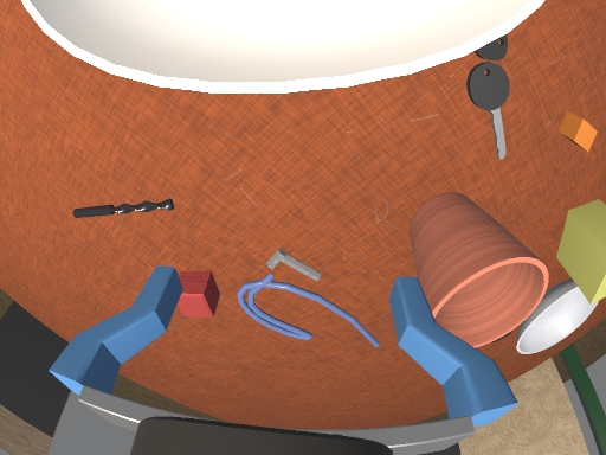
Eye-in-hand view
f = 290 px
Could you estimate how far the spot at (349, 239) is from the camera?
7.5 inches
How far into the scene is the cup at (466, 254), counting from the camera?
4.6 inches
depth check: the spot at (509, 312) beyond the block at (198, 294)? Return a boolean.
False
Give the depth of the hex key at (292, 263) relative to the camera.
7.7 inches
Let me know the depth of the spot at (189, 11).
3.5 inches
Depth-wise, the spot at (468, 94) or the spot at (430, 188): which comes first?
The spot at (468, 94)
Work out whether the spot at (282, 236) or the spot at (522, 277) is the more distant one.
The spot at (282, 236)
